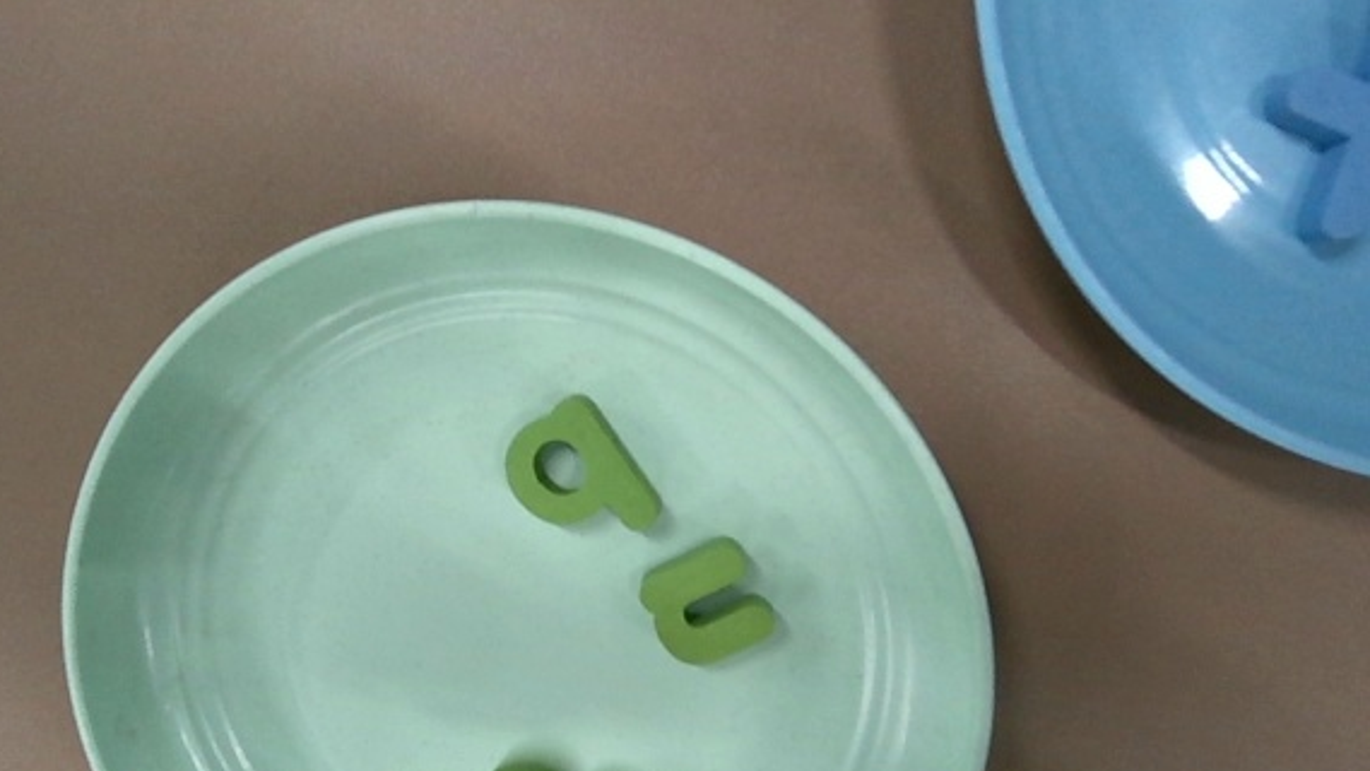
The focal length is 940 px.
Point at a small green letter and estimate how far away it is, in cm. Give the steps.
Pixel: (612, 485)
Edges: (533, 513), (624, 450)
Apparent size = sqrt((624 - 533)**2 + (513 - 450)**2) = 111 px
Actual size ~ 2.4 cm
Distance = focal length * actual size / apparent size = 940 * 2.4 / 111 = 20.3 cm
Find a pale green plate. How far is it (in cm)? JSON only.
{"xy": [319, 605], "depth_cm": 21.9}
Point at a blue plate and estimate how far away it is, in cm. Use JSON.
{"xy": [1147, 42], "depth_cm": 17.2}
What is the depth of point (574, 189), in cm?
19.7
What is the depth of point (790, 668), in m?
0.21
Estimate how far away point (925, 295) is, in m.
0.19
